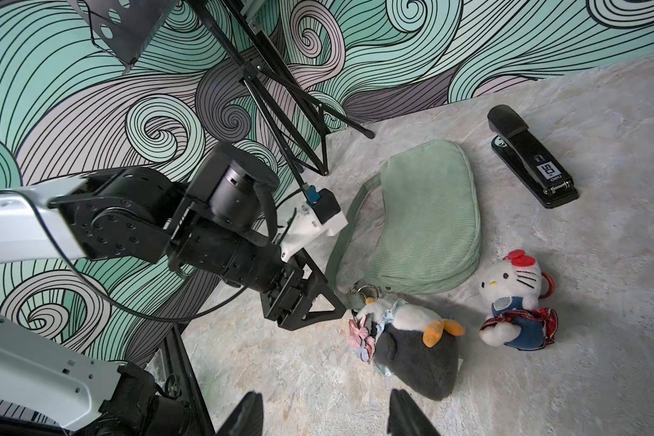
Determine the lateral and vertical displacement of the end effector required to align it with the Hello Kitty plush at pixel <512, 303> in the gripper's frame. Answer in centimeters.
17.3 centimeters to the right, 8.1 centimeters down
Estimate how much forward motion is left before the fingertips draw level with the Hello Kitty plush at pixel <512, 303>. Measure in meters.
0.112 meters
